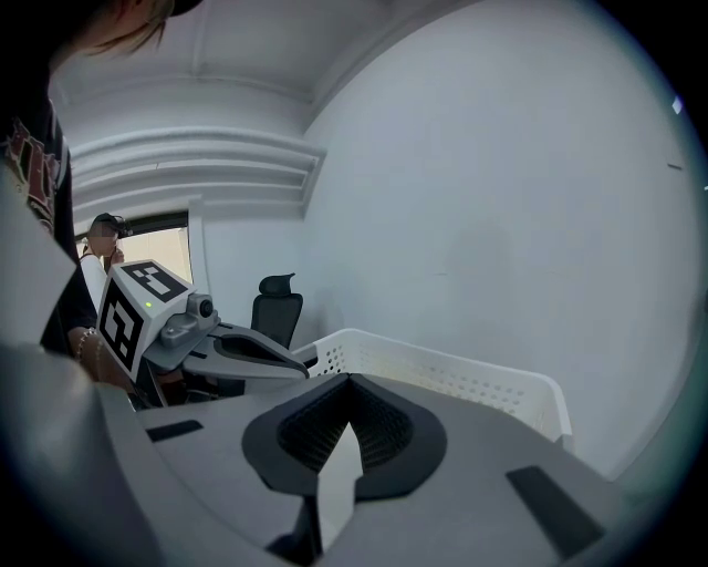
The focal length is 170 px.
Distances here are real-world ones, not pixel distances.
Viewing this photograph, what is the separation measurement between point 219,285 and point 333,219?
1083 millimetres

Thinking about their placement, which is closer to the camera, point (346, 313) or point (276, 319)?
point (276, 319)

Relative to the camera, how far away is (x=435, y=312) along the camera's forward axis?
0.73 metres

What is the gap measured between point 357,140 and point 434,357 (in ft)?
4.11

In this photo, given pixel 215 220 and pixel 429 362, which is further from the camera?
pixel 215 220

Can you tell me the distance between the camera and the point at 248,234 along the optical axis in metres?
1.30

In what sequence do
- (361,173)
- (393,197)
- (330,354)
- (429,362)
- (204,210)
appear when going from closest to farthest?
(429,362), (330,354), (393,197), (361,173), (204,210)

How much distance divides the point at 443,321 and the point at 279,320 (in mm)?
981

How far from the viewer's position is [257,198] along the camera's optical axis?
51.25 inches

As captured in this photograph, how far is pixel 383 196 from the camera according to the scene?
83.6 centimetres

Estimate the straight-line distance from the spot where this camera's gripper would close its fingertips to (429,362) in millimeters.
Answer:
197

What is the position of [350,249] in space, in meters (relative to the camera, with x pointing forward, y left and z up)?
(1.116, 0.018, 0.273)

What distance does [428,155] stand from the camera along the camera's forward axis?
59.7cm

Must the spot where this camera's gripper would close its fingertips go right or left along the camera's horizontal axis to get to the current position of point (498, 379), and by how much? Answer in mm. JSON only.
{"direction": "right", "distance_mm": 202}

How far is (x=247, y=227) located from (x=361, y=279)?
111.3cm

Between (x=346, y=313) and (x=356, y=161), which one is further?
(x=346, y=313)

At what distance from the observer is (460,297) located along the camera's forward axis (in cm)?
62.8

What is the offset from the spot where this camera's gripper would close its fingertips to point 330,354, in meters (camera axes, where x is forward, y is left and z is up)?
(0.210, 0.037, -0.075)

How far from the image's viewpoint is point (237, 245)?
125.3cm

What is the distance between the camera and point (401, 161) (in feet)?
2.32

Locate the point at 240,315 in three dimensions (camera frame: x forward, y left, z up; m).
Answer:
(1.315, 0.989, -0.220)

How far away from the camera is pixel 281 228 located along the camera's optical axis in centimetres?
148.1

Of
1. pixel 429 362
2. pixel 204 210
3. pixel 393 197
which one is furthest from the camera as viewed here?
pixel 204 210

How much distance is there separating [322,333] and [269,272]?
789mm

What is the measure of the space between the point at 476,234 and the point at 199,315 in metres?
0.78

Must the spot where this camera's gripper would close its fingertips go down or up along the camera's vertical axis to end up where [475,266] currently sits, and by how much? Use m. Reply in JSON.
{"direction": "up", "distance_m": 0.145}

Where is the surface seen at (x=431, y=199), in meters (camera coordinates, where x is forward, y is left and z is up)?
(0.645, -0.348, 0.396)
